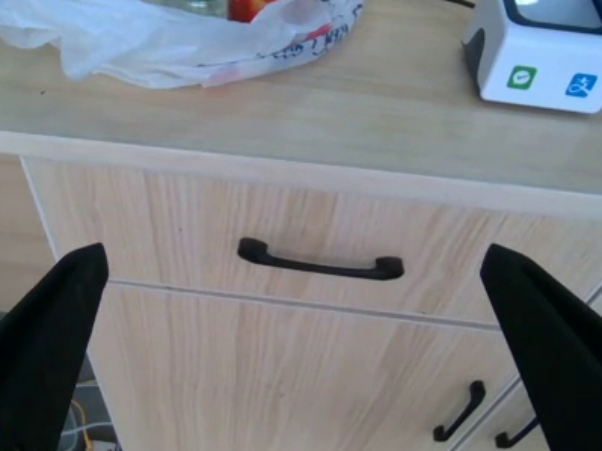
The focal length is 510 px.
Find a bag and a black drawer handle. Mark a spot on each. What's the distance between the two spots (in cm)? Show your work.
Bag: at (166, 49), depth ≈ 33.1 cm
Black drawer handle: at (506, 442), depth ≈ 55.3 cm
Difference in the image plane ≈ 46.5 cm
Depth difference = 55.3 - 33.1 = 22.2 cm
Straight-line distance = √(difference in the image plane² + depth difference²) = √(46.5² + 22.2²) = 51.5 cm
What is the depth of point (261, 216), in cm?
35.1
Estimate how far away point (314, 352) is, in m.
0.475
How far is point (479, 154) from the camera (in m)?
0.341
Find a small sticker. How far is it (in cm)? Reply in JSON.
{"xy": [522, 74], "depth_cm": 36.9}
